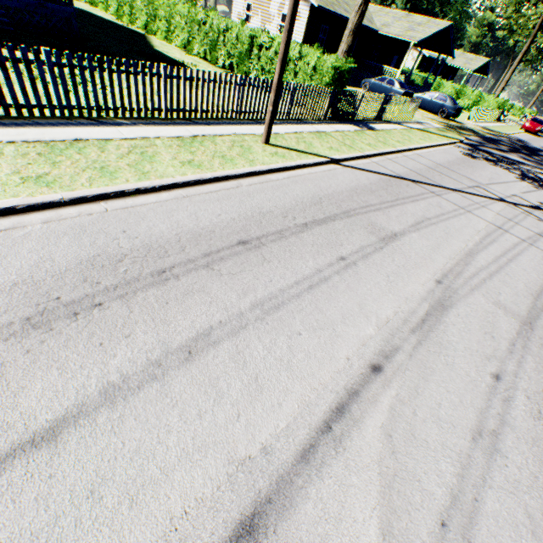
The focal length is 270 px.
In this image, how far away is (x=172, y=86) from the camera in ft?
24.4

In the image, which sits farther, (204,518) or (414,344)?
(414,344)

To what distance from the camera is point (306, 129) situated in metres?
10.3

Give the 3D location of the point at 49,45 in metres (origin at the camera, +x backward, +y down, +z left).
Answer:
(-10.97, -9.13, 8.96)

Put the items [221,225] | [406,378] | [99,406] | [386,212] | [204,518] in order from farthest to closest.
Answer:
[386,212] → [221,225] → [406,378] → [99,406] → [204,518]

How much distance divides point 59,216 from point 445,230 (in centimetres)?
790

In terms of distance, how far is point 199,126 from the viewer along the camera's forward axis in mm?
7805

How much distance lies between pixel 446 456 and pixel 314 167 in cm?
712

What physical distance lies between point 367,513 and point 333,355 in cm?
144

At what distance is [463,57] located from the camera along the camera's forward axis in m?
49.8

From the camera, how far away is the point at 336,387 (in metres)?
2.99

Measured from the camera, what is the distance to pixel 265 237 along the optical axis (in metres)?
4.76

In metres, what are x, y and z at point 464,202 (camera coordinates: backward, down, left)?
(-8.66, -2.21, -6.16)

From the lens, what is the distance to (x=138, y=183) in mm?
4883

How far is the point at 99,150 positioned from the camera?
543 centimetres

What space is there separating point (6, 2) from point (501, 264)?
66.1ft

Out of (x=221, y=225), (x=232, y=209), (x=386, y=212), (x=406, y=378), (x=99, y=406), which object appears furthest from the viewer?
(x=386, y=212)

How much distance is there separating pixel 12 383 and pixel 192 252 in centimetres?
237

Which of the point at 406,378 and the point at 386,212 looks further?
the point at 386,212

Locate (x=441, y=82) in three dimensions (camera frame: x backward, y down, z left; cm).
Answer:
(-3747, -2605, -2348)

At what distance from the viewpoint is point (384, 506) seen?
2.29 meters

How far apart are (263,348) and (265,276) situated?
1.21 m
